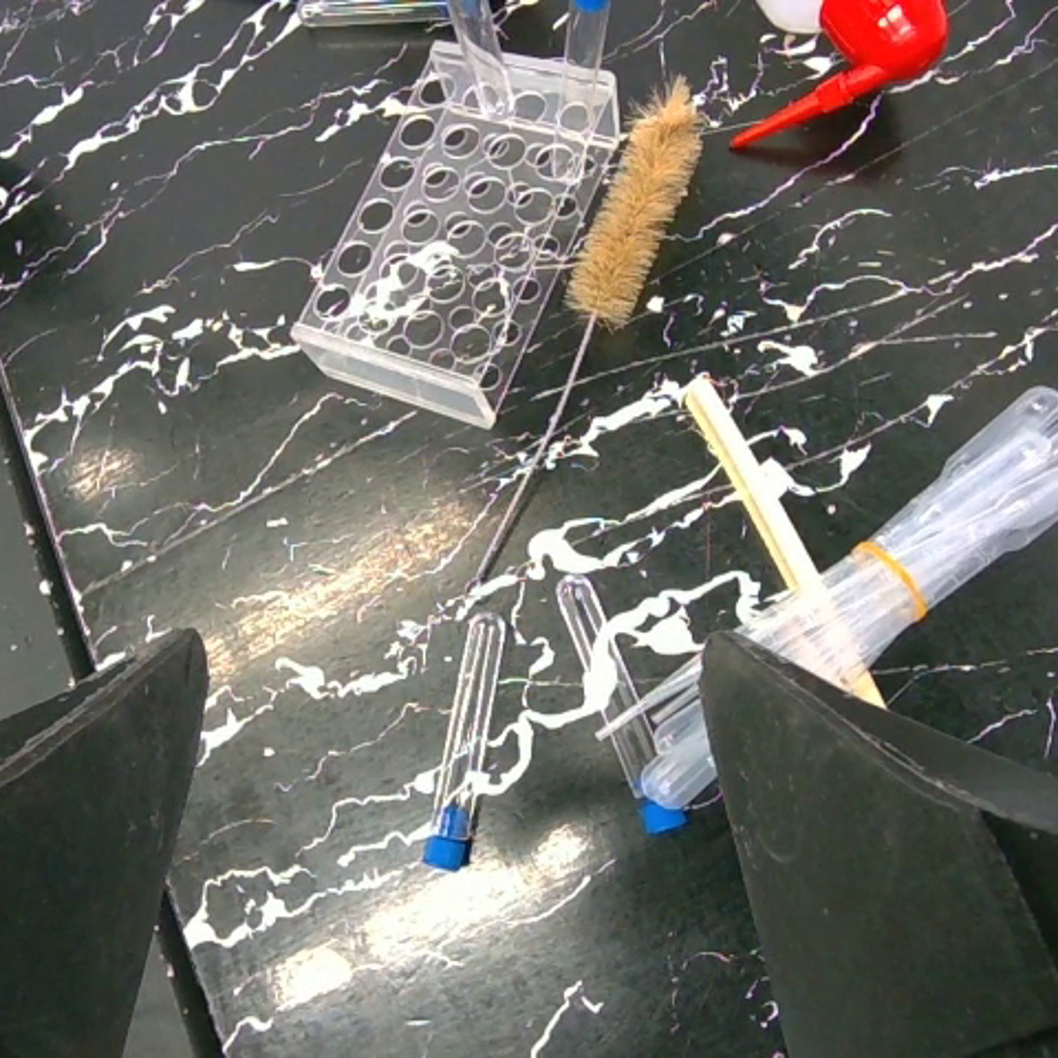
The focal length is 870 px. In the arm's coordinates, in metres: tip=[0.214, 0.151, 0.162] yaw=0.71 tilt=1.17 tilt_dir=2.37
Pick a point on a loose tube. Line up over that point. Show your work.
Loose tube: at (463, 739)
Where the gripper would land: (549, 721)
Error right in the image ≈ -0.029 m
Error up in the image ≈ -0.005 m
Image right, in the arm's axes = (cos(yaw), sin(yaw)) = (cos(0.71), sin(0.71)) = (0.758, 0.652)
Image up, in the arm's axes = (-sin(yaw), cos(yaw)) = (-0.652, 0.758)
Move = error right × image right + error up × image up = -0.029 × (0.758, 0.652) + (-0.005) × (-0.652, 0.758) = (-0.019, -0.023) m
Target = tip + move = (0.214, 0.151) + (-0.019, -0.023) = (0.195, 0.128) m
Length of the move = √((-0.019)² + (-0.023)²) = 0.030 m
Lined up before the move (within 0.02 m)? 0.030 ≥ 0.02, so no
